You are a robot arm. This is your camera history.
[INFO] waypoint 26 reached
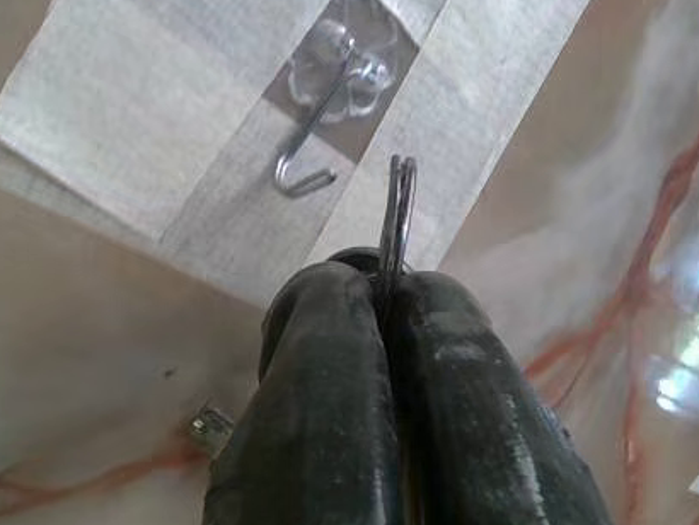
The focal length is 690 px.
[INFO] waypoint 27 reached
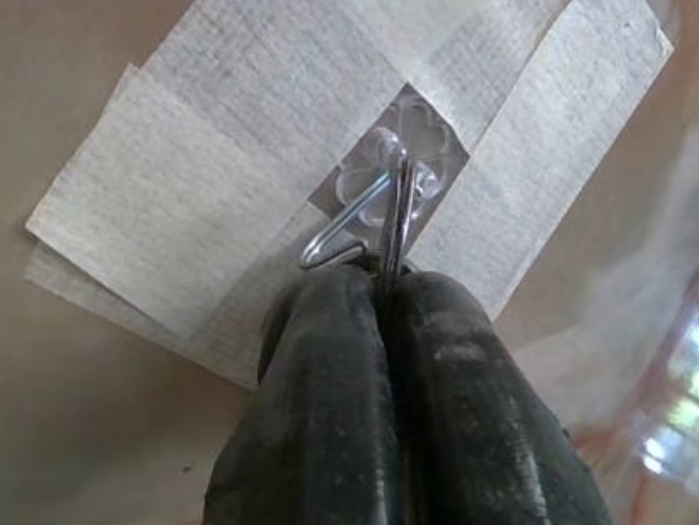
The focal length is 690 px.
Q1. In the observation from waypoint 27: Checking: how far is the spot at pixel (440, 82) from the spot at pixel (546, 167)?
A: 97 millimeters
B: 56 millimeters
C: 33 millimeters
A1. C

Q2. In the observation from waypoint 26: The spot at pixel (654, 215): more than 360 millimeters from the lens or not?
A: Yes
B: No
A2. B

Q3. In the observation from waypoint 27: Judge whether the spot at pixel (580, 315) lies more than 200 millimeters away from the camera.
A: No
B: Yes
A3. A

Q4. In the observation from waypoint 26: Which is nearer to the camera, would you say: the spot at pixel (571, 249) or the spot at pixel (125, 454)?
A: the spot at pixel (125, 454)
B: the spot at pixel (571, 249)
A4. A

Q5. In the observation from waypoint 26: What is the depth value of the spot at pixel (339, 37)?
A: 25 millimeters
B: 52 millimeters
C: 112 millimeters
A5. C

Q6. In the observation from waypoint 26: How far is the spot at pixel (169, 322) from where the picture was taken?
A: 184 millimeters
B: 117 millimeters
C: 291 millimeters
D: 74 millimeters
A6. B

